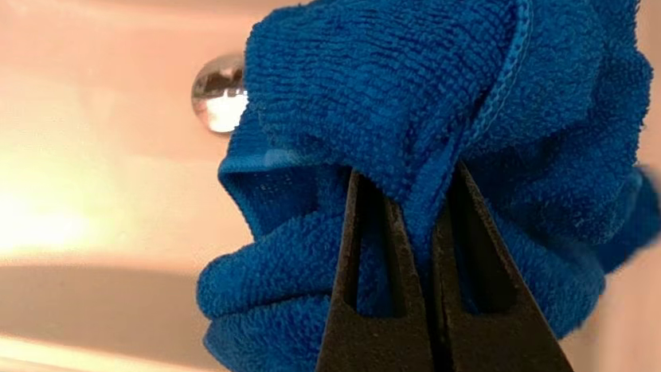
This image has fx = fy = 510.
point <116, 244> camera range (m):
0.474
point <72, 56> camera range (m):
0.499
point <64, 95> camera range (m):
0.501
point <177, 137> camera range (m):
0.478
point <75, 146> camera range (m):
0.497
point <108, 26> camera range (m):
0.491
